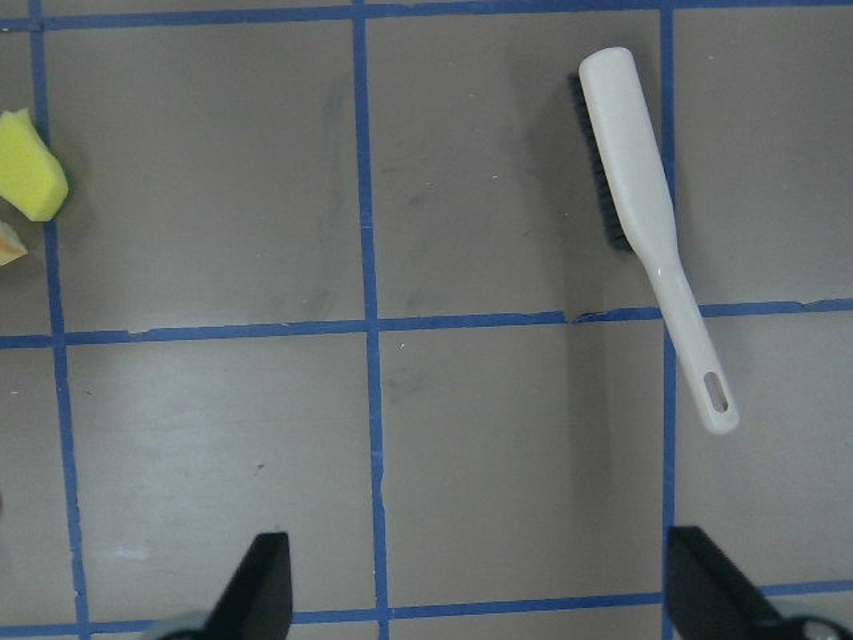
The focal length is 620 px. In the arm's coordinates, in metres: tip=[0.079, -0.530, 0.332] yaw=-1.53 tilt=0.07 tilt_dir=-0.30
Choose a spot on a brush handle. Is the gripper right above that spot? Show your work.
Brush handle: at (695, 347)
Going straight down, the gripper lands at: (436, 381)
Offset right in the image ≈ 0.173 m
Offset up in the image ≈ 0.030 m
Image right, in the arm's axes = (cos(yaw), sin(yaw)) = (cos(-1.53), sin(-1.53)) = (0.041, -0.999)
Image up, in the arm's axes = (-sin(yaw), cos(yaw)) = (0.999, 0.041)
Move = offset right · image right + offset up · image up = 0.173 · (0.041, -0.999) + 0.030 · (0.999, 0.041) = (0.037, -0.172) m
Goal = tip + move = (0.079, -0.530) + (0.037, -0.172) = (0.116, -0.702) m
Length of the move = √(0.037² + (-0.172)²) = 0.176 m
Lined up (within 0.02 m)? 0.176 ≥ 0.02, so no
